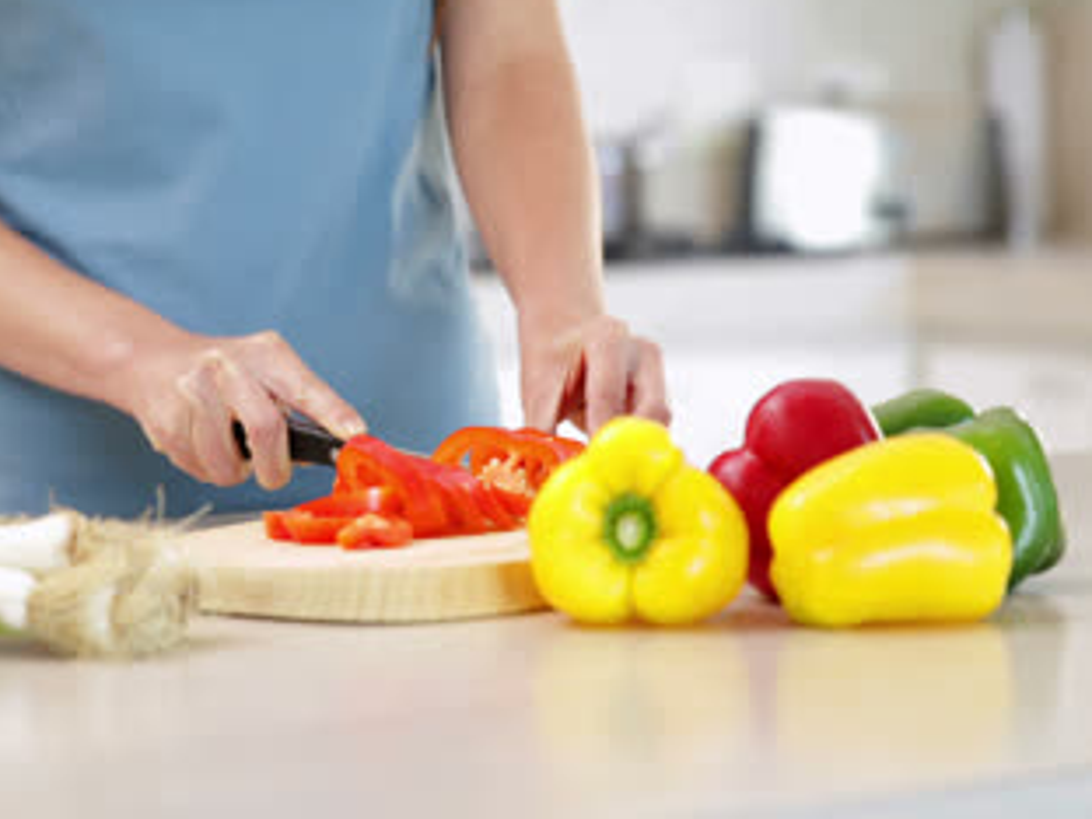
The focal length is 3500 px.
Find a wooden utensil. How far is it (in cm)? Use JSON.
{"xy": [362, 579], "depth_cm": 148.1}
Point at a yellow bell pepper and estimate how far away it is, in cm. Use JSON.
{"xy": [890, 537], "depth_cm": 146.0}
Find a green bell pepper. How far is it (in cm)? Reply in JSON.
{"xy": [1020, 488], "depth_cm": 152.5}
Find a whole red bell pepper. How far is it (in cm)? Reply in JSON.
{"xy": [789, 453], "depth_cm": 153.4}
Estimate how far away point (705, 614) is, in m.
1.465
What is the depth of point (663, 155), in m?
4.111
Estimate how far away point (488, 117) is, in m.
2.016
